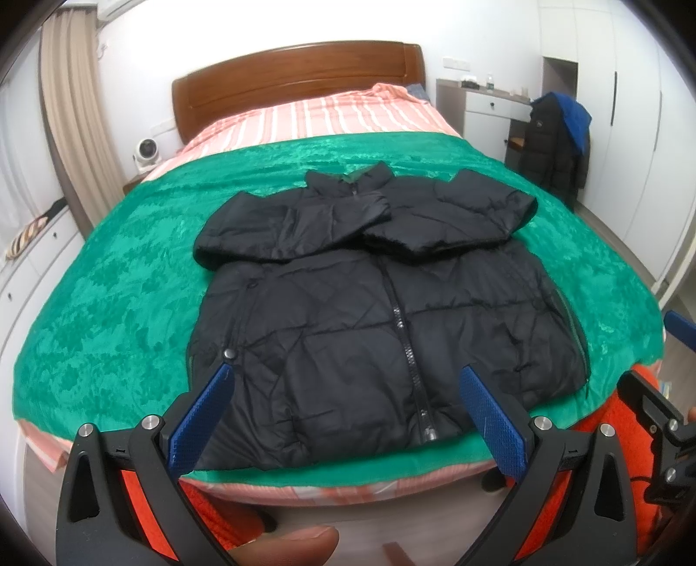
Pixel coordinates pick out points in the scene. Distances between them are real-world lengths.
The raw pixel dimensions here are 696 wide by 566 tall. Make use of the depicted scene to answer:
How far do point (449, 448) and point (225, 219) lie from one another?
18.84 inches

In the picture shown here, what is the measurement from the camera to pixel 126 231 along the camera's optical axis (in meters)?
0.614

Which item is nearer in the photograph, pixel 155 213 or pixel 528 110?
pixel 155 213

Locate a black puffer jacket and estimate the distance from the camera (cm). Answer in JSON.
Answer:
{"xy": [383, 314], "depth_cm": 28.3}

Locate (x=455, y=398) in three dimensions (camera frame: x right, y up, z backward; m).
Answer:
(0.100, -0.102, -0.218)

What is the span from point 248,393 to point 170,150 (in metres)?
2.325

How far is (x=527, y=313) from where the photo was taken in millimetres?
267

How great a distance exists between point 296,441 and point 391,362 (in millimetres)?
118

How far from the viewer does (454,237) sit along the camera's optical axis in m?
0.335

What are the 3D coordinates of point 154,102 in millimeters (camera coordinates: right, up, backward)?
(-1523, 1469, -1350)

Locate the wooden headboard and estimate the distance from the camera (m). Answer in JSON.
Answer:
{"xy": [300, 73], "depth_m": 1.420}

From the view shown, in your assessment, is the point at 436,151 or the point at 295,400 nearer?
the point at 295,400

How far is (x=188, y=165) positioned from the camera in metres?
1.005

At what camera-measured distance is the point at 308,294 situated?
32.0 centimetres

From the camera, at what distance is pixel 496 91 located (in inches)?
57.99

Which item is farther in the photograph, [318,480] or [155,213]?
[155,213]

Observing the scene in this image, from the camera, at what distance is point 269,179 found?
71.2cm

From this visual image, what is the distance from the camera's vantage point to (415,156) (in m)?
0.802

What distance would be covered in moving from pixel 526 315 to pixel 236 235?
0.436 m
